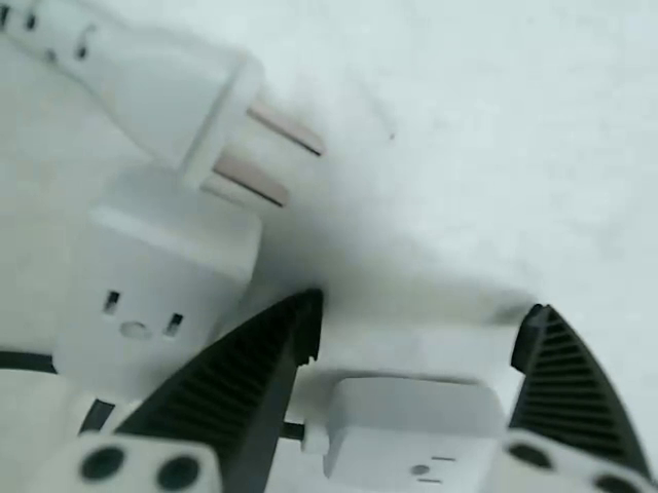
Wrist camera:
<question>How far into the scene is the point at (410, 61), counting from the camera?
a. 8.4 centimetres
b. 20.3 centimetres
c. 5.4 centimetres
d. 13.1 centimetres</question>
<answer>a</answer>
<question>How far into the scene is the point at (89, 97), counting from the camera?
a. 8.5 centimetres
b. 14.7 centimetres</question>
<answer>a</answer>
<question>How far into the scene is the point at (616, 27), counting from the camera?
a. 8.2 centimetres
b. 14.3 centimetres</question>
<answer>a</answer>
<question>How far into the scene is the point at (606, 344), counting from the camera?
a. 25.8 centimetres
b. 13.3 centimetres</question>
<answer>b</answer>
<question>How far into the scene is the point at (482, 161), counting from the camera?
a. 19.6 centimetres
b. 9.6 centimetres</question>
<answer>b</answer>
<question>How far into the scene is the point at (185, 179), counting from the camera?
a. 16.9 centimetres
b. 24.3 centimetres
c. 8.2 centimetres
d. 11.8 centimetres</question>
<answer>c</answer>
